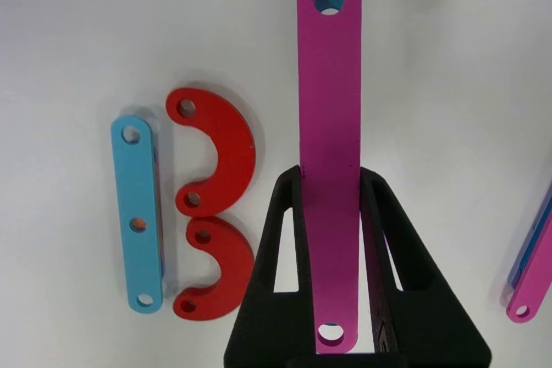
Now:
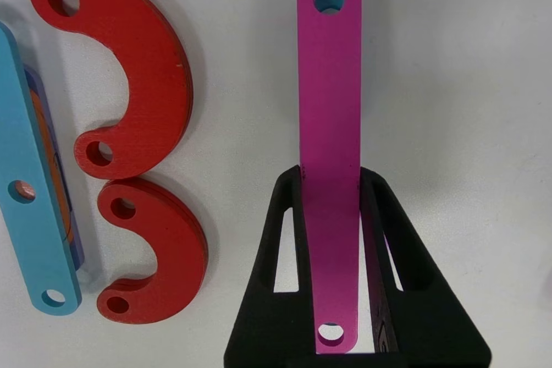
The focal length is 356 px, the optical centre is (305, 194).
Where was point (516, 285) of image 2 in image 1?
[469, 292]
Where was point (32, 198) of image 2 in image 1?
[143, 229]
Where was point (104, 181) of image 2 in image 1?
[191, 218]
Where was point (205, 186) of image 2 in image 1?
[257, 222]
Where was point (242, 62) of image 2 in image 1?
[288, 144]
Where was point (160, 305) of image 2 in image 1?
[219, 306]
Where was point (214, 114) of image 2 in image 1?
[268, 175]
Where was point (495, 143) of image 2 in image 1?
[449, 195]
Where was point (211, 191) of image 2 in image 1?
[261, 225]
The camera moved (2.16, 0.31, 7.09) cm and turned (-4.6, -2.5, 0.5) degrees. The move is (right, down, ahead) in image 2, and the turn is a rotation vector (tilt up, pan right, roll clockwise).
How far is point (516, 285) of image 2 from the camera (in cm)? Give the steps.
In image 1: (469, 292)
Lens distortion: small
Corrected for the turn = (469, 292) rotated by (4.6, 2.5, -0.5) degrees = (486, 262)
Disparity in x = 486 - 516 = -30 px
Pixels from centre = 486 - 305 = 181 px
Depth = (focal length * move right - pixels from centre * move ahead) / disparity = (356 * 2.16 - 181 * 7.09) / (-30) = (768.96 - 1283.29) / (-30) = -514.33 / (-30) = 17.1 cm
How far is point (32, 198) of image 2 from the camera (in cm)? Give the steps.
In image 1: (143, 229)
Lens distortion: small
Corrected for the turn = (143, 229) rotated by (4.6, 2.5, -0.5) degrees = (162, 201)
Disparity in x = 162 - 32 = 130 px
Pixels from centre = 162 - 305 = -143 px
Depth = (focal length * move right - pixels from centre * move ahead) / disparity = (356 * 2.16 - (-143) * 7.09) / 130 = (768.96 - (-1013.87)) / 130 = 1782.83 / 130 = 13.7 cm
